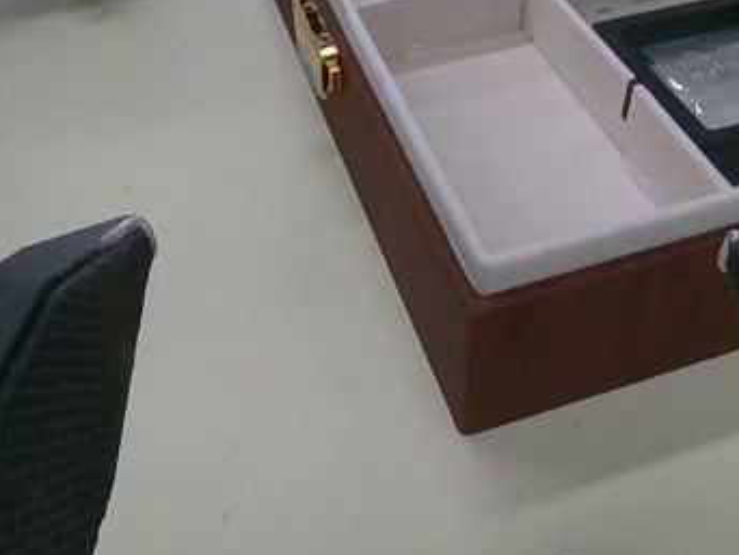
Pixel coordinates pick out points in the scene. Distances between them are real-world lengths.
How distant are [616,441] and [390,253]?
7.8cm

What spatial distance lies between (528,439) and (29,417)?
160 millimetres

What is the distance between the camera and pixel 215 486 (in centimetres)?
20.6

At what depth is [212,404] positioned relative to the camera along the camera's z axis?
0.220m

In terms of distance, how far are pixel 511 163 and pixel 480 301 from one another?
100 mm

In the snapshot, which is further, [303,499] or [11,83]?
[11,83]

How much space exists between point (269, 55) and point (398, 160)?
5.14 inches

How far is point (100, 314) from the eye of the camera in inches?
3.32

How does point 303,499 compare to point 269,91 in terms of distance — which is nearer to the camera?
point 303,499

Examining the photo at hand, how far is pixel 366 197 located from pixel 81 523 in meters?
0.182

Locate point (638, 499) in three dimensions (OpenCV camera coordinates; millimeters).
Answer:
(62, 51, 200)

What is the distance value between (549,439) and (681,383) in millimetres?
39

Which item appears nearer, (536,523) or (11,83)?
(536,523)

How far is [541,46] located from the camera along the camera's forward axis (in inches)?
11.74

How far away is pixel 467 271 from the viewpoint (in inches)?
7.06

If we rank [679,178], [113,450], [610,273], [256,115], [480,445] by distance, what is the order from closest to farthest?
1. [113,450]
2. [610,273]
3. [480,445]
4. [679,178]
5. [256,115]

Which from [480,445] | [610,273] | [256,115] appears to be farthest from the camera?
[256,115]

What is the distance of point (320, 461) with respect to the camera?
20.9cm

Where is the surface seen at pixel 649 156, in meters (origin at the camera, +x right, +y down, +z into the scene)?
(0.084, -0.036, 0.250)

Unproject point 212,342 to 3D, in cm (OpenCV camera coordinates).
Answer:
(-4.2, 1.7, 23.3)

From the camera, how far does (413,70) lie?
29.6 centimetres

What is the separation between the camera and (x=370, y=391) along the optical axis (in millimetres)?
221

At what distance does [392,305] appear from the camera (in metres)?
0.238
